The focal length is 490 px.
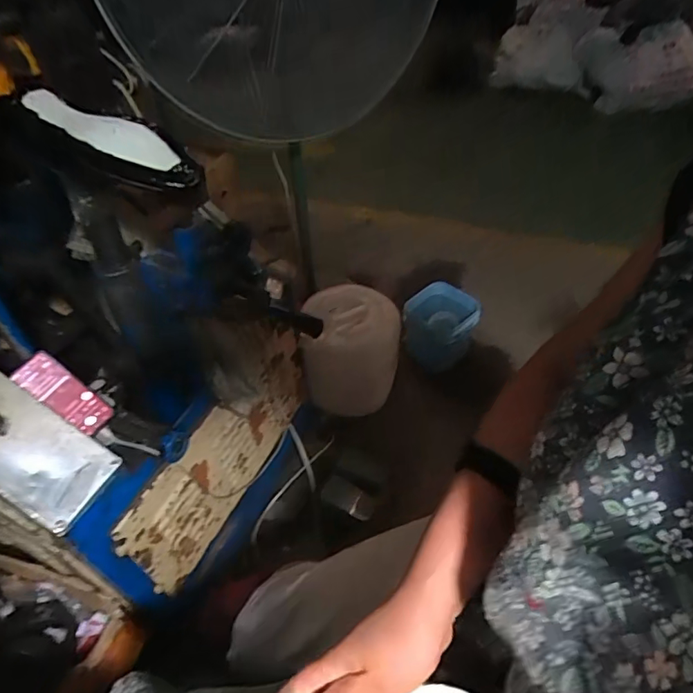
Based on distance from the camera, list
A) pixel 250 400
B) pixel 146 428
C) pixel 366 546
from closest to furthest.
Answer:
pixel 366 546
pixel 146 428
pixel 250 400

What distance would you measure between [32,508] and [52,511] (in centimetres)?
2.7

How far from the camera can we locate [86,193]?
63.7cm

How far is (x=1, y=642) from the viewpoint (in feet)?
2.657

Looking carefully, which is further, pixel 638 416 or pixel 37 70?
pixel 37 70

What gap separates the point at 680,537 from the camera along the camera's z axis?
0.692 feet

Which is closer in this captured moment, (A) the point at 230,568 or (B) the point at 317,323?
(B) the point at 317,323

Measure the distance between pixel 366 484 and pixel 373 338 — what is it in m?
0.419

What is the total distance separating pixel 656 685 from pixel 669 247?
197mm

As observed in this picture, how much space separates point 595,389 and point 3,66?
2.471ft

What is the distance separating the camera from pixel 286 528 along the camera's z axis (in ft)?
4.456

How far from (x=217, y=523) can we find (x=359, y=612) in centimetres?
62.6

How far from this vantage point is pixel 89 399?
2.698 feet

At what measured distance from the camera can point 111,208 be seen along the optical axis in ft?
2.178

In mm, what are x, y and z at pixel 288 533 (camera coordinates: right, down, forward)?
(-161, 516, 1355)

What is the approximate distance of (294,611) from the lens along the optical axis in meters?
0.548

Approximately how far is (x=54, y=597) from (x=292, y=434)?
56.8cm

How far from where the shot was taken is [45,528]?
690 millimetres

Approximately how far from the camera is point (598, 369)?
0.884 ft

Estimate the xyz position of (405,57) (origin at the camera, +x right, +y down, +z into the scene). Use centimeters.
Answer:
(15.4, -75.3, 128.1)

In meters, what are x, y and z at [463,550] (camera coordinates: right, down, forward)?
(0.086, 0.149, 0.360)

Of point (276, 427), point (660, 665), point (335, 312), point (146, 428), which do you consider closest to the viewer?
point (660, 665)

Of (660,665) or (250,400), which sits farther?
(250,400)
